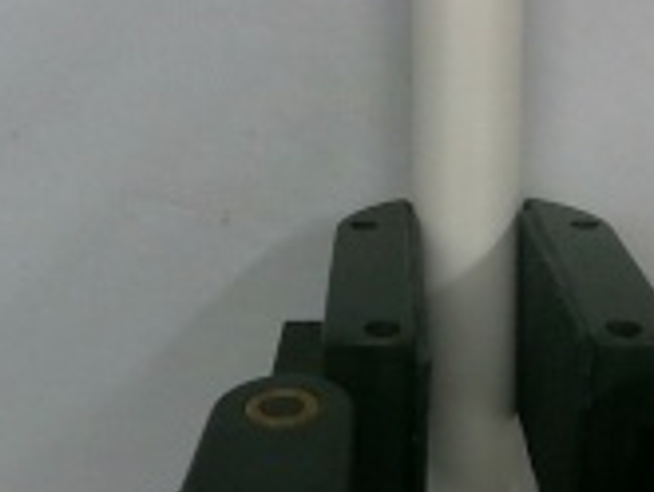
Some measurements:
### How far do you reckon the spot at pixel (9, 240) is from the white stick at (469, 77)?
about 67mm

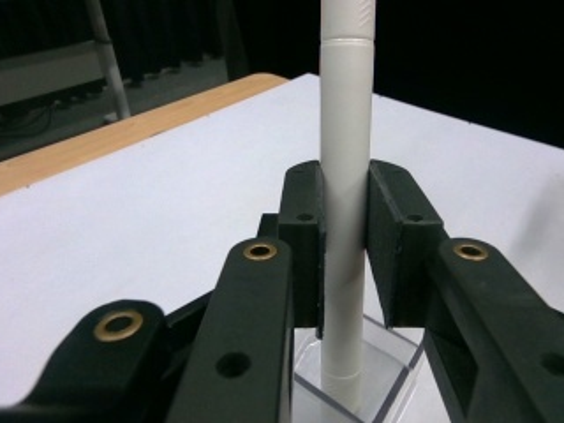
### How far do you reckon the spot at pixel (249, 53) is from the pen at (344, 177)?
about 1394mm

